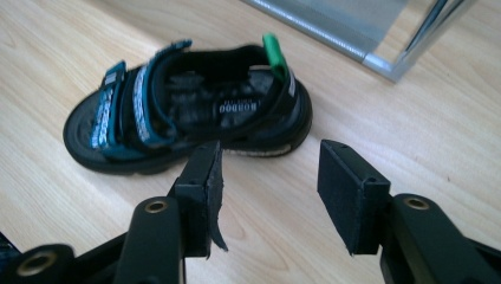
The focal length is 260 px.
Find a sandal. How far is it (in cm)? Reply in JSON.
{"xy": [227, 96], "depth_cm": 20.4}
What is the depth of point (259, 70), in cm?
19.8
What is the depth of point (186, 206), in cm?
7.2
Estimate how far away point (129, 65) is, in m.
0.25
